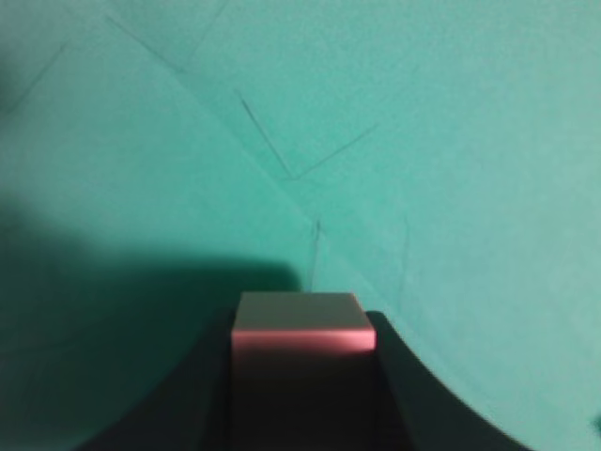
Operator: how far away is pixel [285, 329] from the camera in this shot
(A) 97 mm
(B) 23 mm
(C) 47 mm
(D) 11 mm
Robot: A
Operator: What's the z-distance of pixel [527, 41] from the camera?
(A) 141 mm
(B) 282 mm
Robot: A
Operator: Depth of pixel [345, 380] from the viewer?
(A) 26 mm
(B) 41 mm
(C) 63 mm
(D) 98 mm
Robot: D
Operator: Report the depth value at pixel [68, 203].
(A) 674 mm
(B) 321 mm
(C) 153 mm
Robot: C
